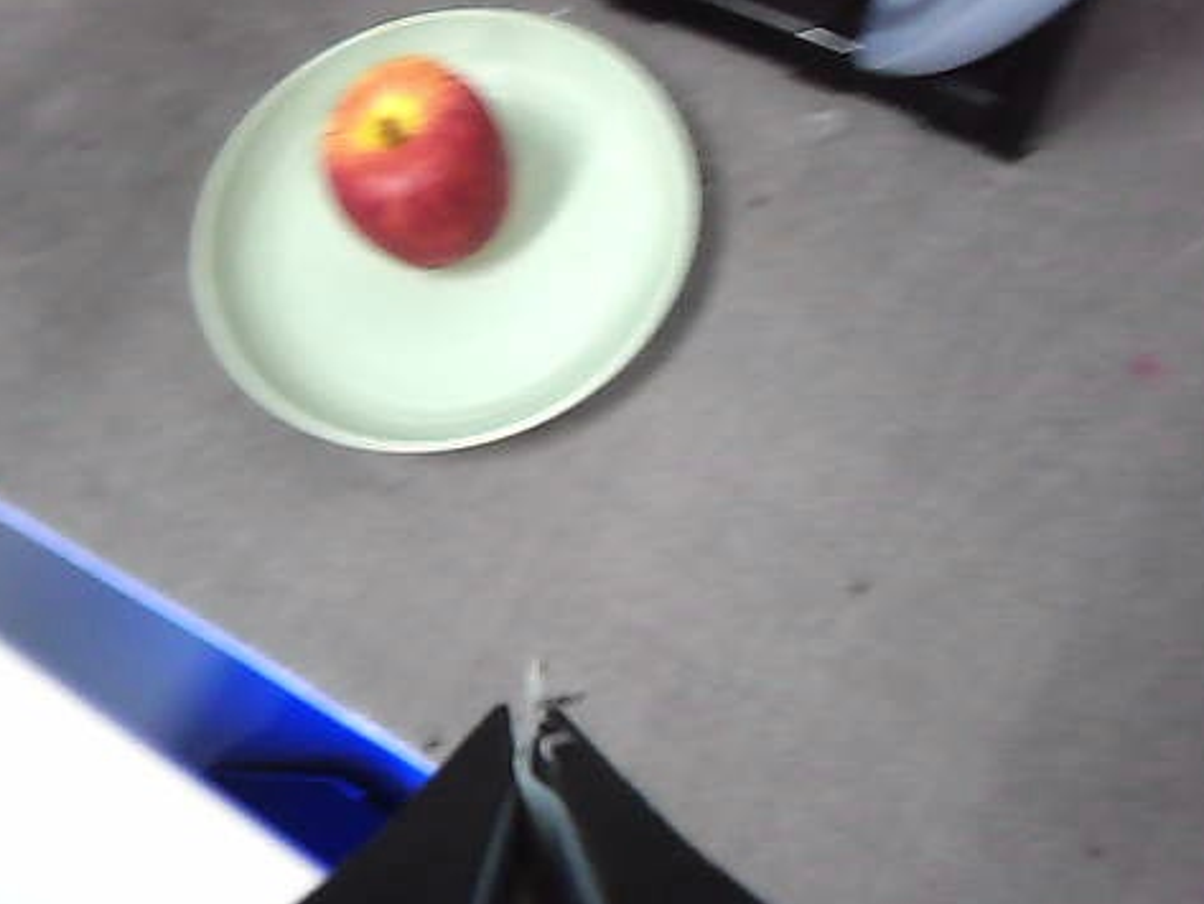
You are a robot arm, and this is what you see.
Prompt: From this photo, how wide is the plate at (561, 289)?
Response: Looks like 20.7 cm.

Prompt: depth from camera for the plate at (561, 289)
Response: Its depth is about 46.0 cm.

